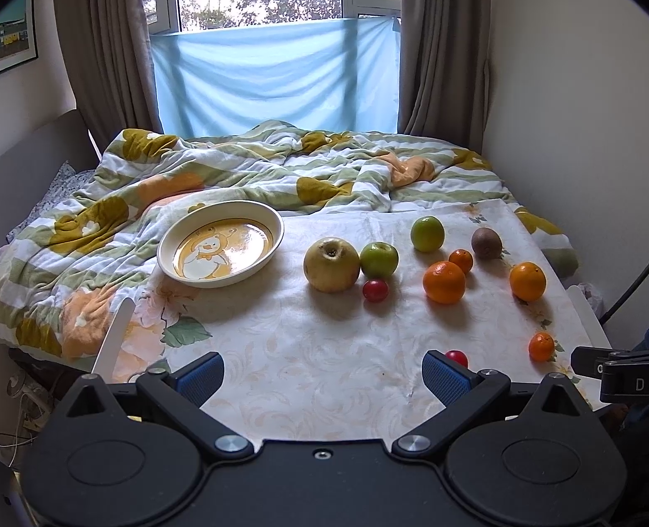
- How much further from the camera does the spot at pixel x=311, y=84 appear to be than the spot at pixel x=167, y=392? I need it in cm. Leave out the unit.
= 130.9
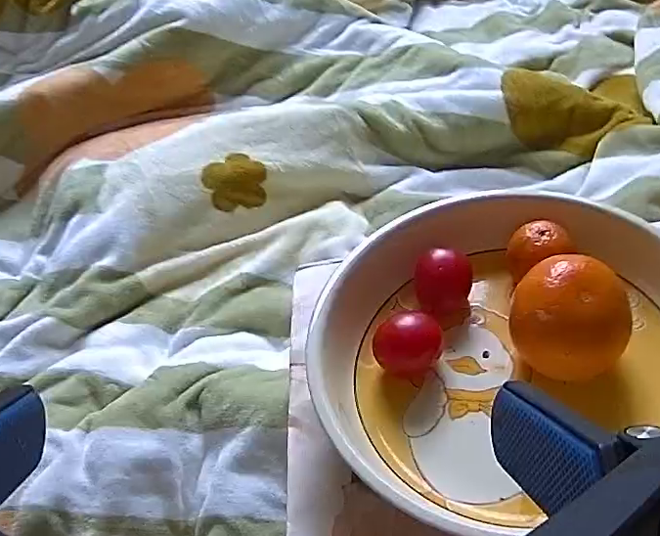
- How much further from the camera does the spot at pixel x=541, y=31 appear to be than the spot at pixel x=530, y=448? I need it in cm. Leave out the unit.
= 78.6
